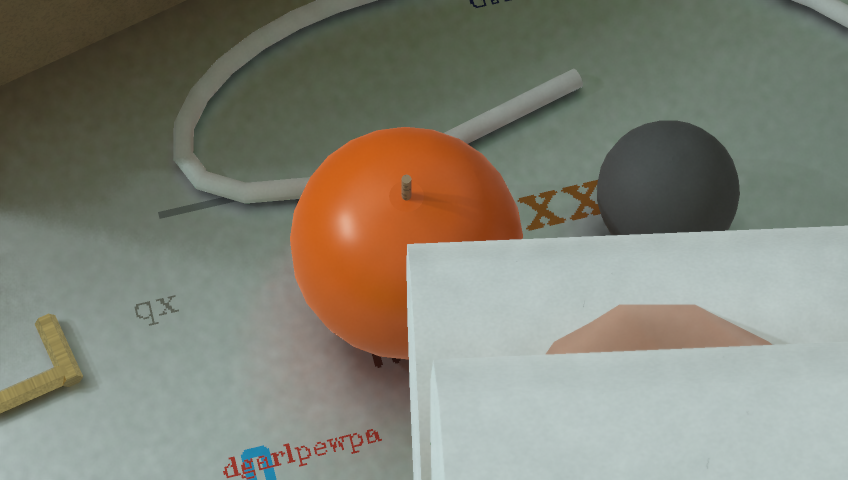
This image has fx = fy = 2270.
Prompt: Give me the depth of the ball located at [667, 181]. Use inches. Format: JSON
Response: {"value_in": 24.2}

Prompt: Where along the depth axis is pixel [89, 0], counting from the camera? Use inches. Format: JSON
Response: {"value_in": 25.8}

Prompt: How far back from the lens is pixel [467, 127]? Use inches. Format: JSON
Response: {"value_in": 25.9}

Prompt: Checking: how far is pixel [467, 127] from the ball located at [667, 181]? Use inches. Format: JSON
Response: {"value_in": 2.8}

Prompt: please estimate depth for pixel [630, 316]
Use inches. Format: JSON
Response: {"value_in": 16.3}

